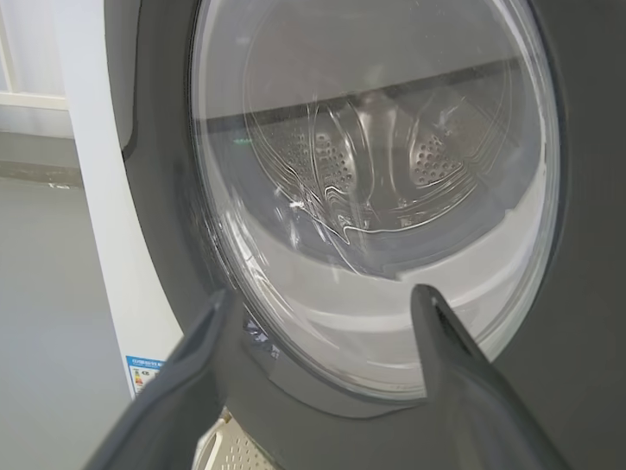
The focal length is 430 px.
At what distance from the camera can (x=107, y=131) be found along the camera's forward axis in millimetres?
415

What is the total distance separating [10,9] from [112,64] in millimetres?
1168

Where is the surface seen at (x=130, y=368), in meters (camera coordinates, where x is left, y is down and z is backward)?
(0.237, 0.176, -0.572)

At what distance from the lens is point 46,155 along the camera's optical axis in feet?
4.467

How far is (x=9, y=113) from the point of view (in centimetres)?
146.7

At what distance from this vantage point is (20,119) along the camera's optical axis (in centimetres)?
147.5

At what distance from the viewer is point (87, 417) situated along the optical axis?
628 millimetres

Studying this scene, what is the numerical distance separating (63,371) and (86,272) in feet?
0.974

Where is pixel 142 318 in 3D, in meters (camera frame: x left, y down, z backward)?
(0.203, 0.101, -0.524)

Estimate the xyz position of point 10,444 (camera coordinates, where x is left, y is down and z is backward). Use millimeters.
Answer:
(404, 281, -585)

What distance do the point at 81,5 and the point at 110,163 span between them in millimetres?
142

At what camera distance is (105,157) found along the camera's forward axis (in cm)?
42.9

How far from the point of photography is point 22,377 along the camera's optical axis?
688mm

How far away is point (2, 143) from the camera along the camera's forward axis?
1.417 metres

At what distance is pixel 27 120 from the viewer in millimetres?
1477
